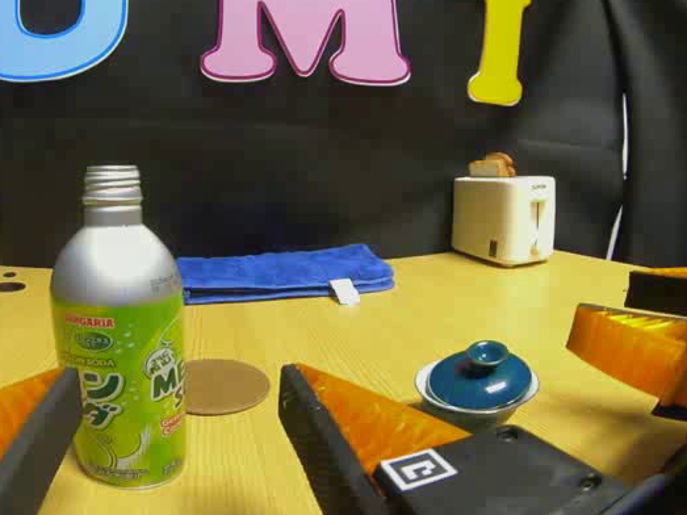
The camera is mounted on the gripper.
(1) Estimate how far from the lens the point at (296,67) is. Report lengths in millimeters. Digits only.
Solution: 529
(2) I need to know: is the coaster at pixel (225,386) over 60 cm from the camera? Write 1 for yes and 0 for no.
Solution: 0
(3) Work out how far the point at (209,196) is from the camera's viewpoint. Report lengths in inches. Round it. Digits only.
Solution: 23
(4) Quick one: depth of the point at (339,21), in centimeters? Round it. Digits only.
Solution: 52
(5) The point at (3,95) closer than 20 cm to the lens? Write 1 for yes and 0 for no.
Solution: 0
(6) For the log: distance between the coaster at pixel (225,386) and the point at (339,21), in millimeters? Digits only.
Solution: 547
